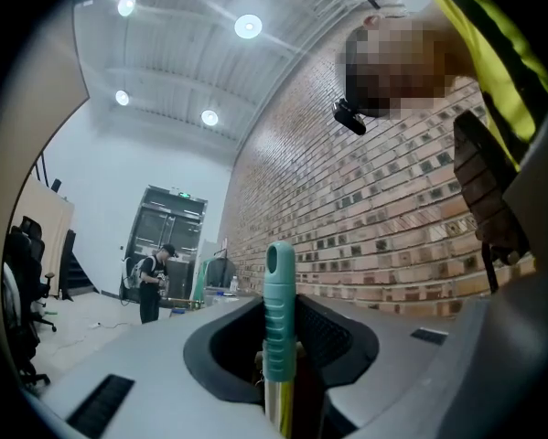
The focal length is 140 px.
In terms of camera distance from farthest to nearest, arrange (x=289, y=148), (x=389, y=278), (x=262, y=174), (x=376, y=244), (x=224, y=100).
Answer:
(x=224, y=100) > (x=262, y=174) > (x=289, y=148) > (x=376, y=244) > (x=389, y=278)

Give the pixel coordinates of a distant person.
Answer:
(152, 283)

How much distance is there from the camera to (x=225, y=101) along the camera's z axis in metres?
3.524

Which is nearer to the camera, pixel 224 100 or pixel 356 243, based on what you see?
pixel 356 243

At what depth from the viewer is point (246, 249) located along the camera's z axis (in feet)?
5.349

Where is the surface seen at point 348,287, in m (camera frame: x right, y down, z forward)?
(0.316, 0.292, 0.506)

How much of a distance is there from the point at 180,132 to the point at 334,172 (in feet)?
18.676

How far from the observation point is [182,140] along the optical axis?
3975 millimetres

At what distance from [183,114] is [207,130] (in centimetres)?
106.0

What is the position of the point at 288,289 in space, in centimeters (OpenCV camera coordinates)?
(1.0, 5.1, 9.3)

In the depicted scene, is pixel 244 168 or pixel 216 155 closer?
pixel 244 168

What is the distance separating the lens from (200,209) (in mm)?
3947

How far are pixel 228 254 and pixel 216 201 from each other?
2.347 metres

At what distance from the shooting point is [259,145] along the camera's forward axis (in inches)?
94.02

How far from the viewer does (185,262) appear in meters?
3.392

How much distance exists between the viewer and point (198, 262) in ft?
11.356

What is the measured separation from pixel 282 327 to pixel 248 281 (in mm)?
1441

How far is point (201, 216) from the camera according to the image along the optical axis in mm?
3889
